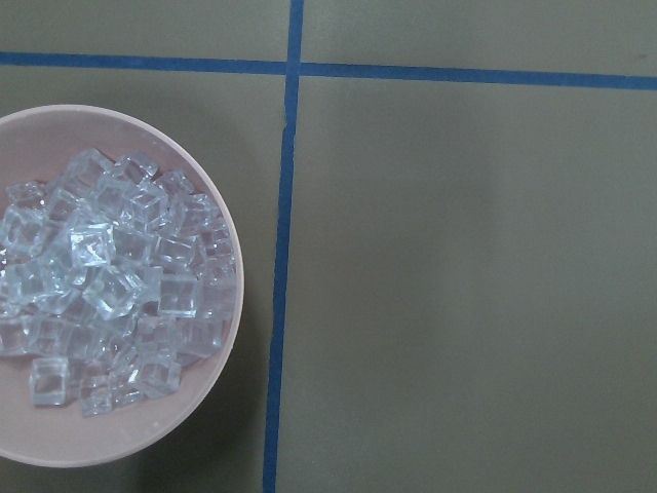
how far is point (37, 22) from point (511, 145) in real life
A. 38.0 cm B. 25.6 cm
A.
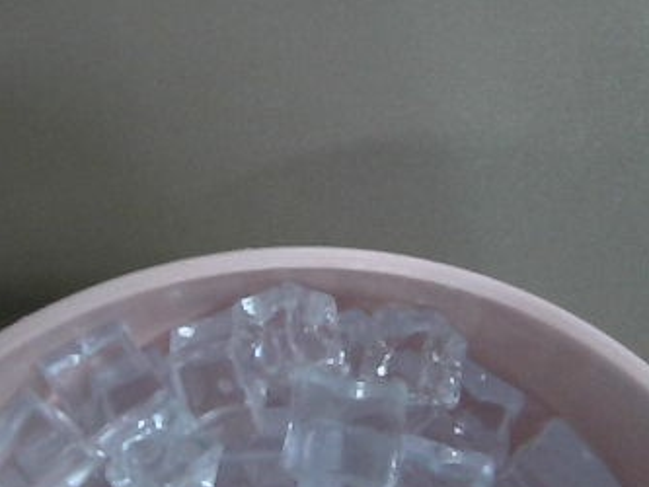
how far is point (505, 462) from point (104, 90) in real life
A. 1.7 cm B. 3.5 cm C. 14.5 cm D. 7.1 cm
C.
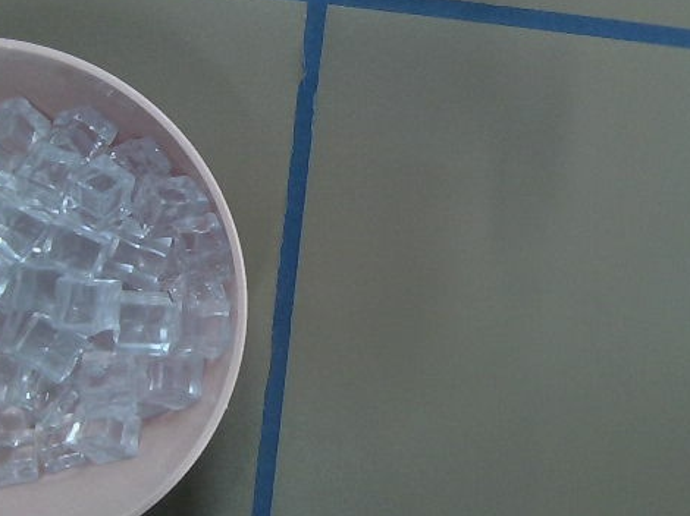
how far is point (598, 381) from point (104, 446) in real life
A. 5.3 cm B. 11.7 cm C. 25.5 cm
C.
